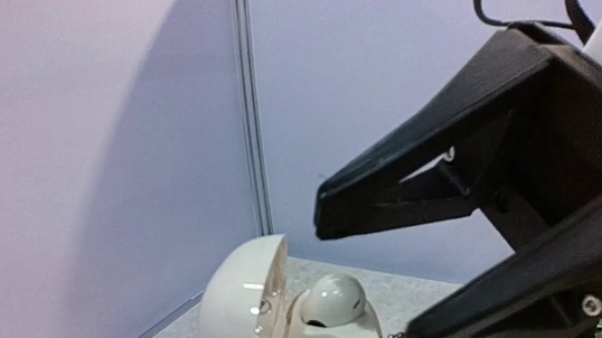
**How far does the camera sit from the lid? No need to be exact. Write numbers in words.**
sixty-eight millimetres

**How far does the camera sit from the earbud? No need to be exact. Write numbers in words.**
eighty-eight millimetres

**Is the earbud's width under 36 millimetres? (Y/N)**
Y

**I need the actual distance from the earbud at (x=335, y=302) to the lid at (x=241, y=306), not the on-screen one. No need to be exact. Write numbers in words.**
twenty-seven millimetres

